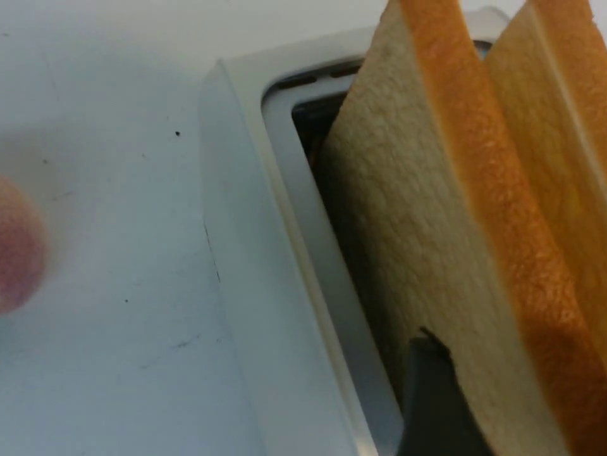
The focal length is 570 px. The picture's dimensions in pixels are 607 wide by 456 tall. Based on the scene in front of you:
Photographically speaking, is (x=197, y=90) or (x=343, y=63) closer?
(x=343, y=63)

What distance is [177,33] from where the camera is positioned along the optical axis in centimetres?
36.9

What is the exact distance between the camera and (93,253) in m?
0.311

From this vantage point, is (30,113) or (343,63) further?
(30,113)

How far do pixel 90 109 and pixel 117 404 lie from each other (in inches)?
6.63

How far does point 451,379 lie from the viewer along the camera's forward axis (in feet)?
0.316

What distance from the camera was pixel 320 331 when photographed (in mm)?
150

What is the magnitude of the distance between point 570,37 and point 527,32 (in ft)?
0.034

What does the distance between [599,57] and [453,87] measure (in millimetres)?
46

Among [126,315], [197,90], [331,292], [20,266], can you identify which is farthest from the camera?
[197,90]

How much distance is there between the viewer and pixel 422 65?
119mm

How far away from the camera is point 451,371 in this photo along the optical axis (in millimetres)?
98

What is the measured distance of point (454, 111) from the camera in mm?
118

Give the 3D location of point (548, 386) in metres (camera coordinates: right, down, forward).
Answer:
(0.047, 0.030, 0.108)

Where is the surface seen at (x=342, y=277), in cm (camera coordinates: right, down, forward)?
(1.1, 1.4, 16.0)

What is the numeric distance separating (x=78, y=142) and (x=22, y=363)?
4.91 inches

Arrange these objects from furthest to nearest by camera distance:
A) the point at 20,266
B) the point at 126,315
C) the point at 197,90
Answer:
the point at 197,90
the point at 126,315
the point at 20,266

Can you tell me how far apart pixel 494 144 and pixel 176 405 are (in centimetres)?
22.8

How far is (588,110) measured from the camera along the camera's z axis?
0.441 feet

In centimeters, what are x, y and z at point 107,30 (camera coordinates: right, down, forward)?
(-12.1, -12.2, 36.1)

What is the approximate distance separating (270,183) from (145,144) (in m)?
0.198

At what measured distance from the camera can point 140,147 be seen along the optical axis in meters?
0.338

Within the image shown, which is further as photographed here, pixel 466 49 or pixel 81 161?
pixel 81 161
